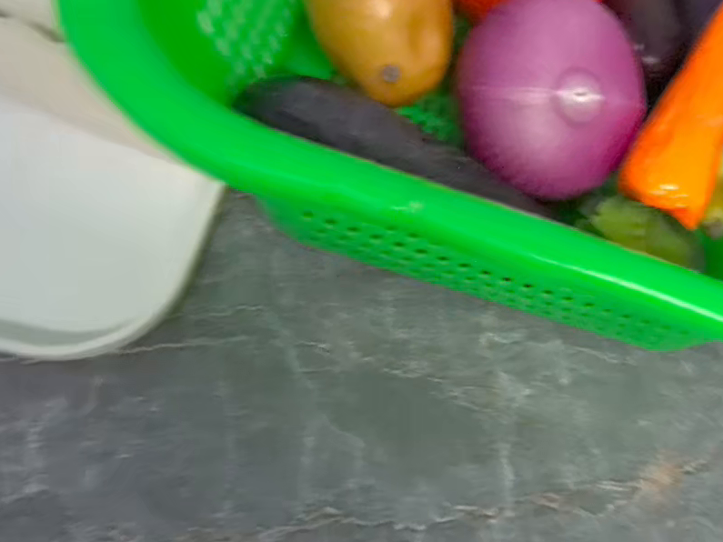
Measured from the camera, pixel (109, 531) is 21 cm away.
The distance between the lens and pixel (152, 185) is 25 cm.
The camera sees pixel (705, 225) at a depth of 23 cm.
